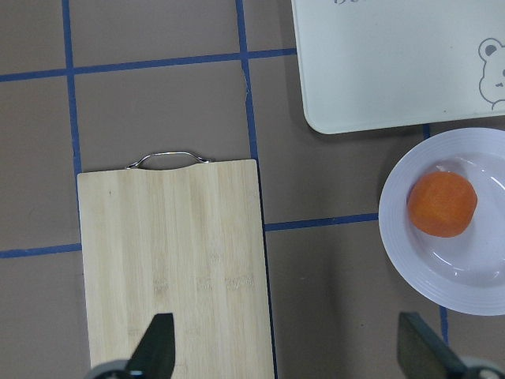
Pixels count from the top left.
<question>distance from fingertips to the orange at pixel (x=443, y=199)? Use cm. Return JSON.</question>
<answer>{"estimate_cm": 37.8}</answer>
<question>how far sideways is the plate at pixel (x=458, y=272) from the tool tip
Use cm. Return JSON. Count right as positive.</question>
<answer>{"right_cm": 26.8}</answer>
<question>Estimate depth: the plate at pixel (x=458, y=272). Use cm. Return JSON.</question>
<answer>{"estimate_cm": 50.6}</answer>
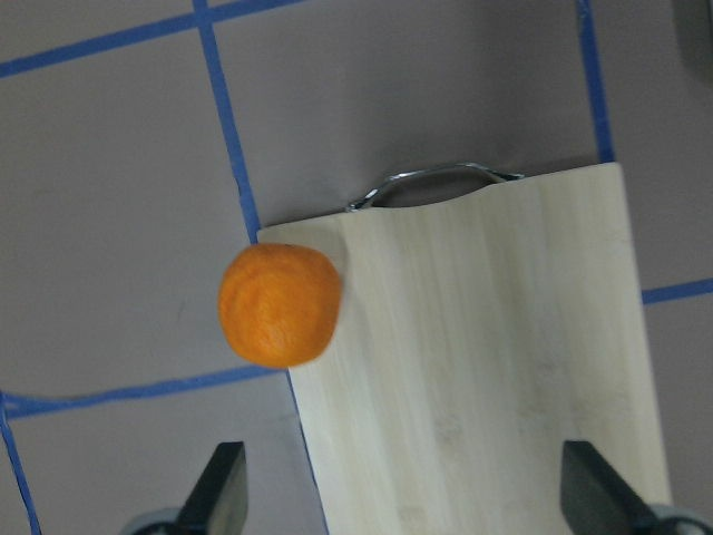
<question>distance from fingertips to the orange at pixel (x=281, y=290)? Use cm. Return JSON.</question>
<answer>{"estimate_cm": 14.2}</answer>
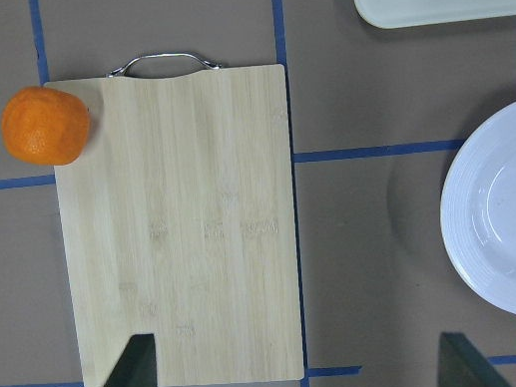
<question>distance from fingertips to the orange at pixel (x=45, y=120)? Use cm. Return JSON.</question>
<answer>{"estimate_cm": 32.5}</answer>
